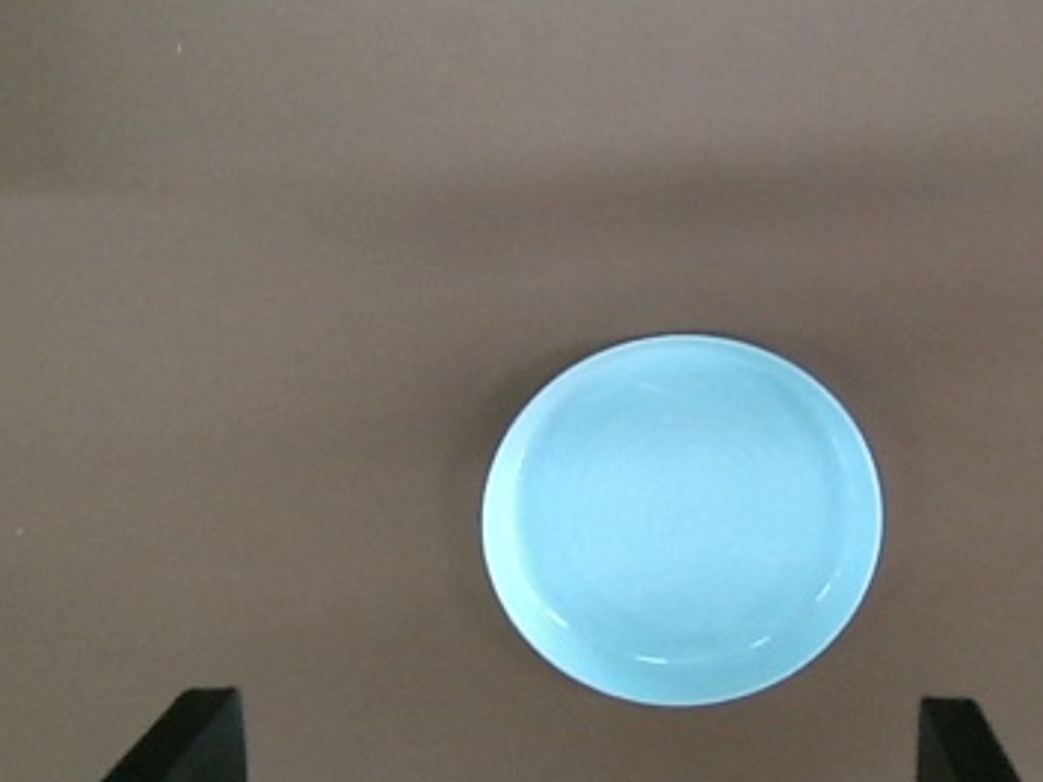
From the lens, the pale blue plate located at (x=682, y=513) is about 54.4cm away.
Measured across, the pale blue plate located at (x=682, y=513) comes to 18.6cm.
